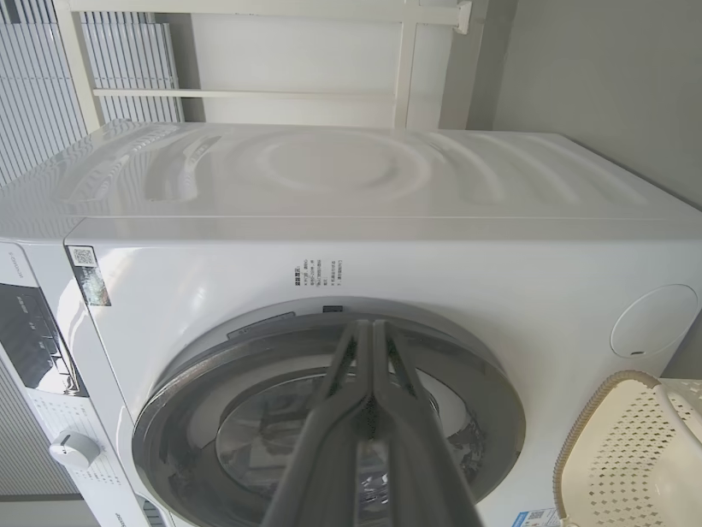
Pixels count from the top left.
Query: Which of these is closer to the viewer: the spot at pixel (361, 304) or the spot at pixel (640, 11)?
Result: the spot at pixel (361, 304)
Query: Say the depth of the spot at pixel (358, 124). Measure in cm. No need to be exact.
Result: 108 cm
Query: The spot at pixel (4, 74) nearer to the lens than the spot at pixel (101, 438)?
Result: no
